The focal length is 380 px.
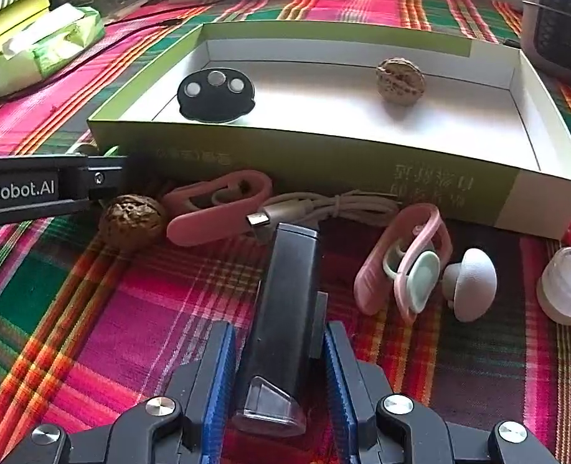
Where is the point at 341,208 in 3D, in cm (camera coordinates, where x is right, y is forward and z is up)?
(2.2, 15.2, 0.9)

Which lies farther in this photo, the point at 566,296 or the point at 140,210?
the point at 140,210

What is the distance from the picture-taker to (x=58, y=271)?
0.517 feet

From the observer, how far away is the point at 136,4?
512 mm

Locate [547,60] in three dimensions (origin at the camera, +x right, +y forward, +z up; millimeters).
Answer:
(223, 245, 145)

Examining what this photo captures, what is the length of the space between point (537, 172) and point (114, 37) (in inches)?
17.73

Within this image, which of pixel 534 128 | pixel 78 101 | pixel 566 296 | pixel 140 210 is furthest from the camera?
pixel 78 101

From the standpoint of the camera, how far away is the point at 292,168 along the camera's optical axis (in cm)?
16.1

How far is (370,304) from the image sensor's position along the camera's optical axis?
12.9 cm

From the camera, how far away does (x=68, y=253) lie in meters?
0.165

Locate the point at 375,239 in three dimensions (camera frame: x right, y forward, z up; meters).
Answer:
(0.037, 0.156, -0.003)

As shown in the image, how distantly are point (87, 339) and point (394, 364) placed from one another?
4.57 inches

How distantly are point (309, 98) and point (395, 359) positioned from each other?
0.169 meters

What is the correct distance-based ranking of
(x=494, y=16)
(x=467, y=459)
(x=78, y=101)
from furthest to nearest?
1. (x=494, y=16)
2. (x=78, y=101)
3. (x=467, y=459)

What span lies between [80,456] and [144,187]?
0.482 ft

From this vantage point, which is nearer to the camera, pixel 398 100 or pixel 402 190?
pixel 402 190

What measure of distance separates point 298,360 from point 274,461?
0.117ft

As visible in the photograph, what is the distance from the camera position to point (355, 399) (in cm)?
8.0

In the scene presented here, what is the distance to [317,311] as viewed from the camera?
0.118 metres

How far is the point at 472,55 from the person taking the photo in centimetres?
22.2

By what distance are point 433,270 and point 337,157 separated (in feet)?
0.193

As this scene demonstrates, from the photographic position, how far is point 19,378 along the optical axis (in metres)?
0.121

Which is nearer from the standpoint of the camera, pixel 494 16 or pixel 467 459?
pixel 467 459
